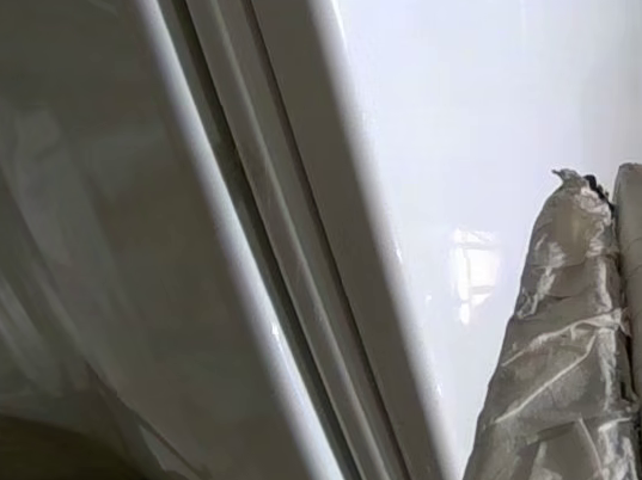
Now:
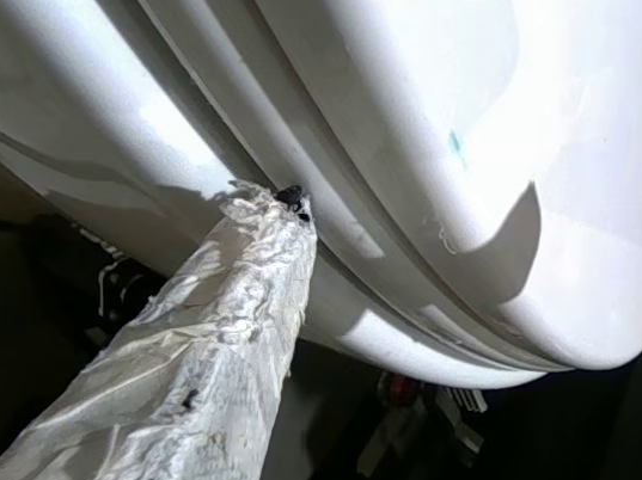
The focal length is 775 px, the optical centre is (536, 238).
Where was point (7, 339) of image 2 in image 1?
out of view
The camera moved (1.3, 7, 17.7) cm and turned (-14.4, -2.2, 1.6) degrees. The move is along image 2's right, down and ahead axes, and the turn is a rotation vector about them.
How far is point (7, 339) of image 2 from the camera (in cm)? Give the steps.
Same point in image 1: out of view, so can't triangulate
Depth: about 50.4 cm
